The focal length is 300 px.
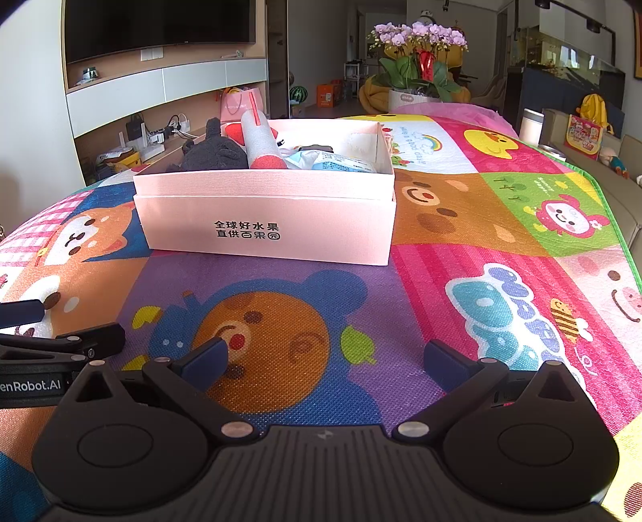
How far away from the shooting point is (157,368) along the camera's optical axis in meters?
0.074

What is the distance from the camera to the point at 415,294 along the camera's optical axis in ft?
0.619

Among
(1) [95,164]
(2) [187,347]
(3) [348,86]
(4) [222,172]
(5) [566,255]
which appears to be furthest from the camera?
(3) [348,86]

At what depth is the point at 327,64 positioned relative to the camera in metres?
3.802

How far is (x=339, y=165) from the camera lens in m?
0.220

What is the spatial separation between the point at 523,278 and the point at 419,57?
1.118 meters

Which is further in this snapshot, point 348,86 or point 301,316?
point 348,86

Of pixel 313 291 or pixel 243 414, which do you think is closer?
pixel 243 414

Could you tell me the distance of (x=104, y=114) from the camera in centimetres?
88.2

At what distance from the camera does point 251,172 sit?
0.179 metres

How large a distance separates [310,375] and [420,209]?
206 mm

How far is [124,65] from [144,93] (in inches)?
9.69

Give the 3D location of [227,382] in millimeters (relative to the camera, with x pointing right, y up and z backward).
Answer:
(-49, -56, -138)

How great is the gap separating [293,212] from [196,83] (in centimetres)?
170.6

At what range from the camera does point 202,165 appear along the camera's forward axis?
22.1 cm

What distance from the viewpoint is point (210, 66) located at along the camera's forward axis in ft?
4.556

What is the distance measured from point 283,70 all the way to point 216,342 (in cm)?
276.3

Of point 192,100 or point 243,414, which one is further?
point 192,100

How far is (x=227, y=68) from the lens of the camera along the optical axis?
1533 millimetres

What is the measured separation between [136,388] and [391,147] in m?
0.469

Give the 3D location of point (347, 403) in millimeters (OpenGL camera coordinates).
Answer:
(10, -62, -131)

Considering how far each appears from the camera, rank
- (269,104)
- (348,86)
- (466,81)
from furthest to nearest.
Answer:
1. (348,86)
2. (466,81)
3. (269,104)

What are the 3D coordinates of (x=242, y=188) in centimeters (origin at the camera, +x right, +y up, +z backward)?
(-5.5, 5.5, -18.6)
